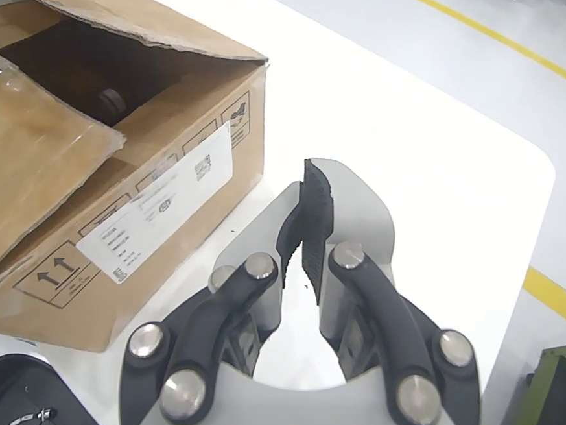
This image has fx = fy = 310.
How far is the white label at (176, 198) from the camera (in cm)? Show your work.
Real span ≈ 12.8 cm
Opposite edges: (97, 264), (231, 154)
Span in the image = sqrt((231 - 97)^2 + (264 - 154)^2) = 173 px
Distance = focal length * real span / span in the image = 310 * 12.8 / 173 = 22.9 cm
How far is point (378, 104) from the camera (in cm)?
47.2
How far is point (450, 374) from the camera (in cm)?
6.4
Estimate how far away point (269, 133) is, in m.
0.41
